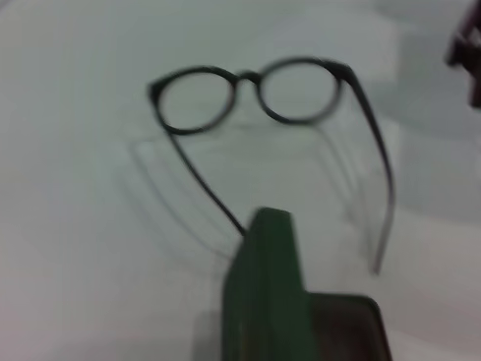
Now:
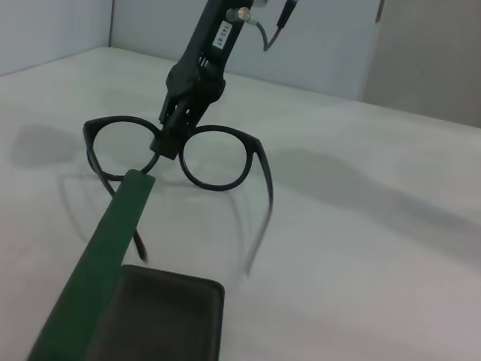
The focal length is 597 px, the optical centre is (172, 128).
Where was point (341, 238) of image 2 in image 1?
[460, 165]
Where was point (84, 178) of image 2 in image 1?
[155, 141]
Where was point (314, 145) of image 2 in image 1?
[385, 23]
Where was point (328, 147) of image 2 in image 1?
[401, 23]
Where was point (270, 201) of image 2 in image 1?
[366, 127]
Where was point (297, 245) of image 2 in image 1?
[417, 188]
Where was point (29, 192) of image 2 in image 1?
[104, 179]
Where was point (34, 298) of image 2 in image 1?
[168, 342]
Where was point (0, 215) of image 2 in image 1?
[87, 223]
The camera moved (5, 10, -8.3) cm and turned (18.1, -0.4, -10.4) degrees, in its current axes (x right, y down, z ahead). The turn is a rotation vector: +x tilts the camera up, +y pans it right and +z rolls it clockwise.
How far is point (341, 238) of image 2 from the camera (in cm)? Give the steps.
Match in image 1: (460, 165)
Lens distortion: small
Without the rotation = (460, 165) rotated by (-18.1, 0.4, 10.4) degrees = (460, 423)
Disparity in y = 423 - 238 = 185 px
Pixels from centre = 423 - 128 = 295 px
Depth = (focal length * move down - pixels from centre * move ahead) / disparity = (597 * 10 - 295 * (-8.3)) / 185 = (5970 - (-2448.5)) / 185 = 8418.5 / 185 = 45.5 cm
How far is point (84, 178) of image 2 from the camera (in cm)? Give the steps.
Match in image 1: (155, 141)
Lens distortion: small
Without the rotation = (155, 141) rotated by (-18.1, 0.4, 10.4) degrees = (138, 333)
Disparity in y = 333 - 178 = 155 px
Pixels from centre = 333 - 128 = 205 px
Depth = (focal length * move down - pixels from centre * move ahead) / disparity = (597 * 10 - 205 * (-8.3)) / 155 = (5970 - (-1701.5)) / 155 = 7671.5 / 155 = 49.5 cm
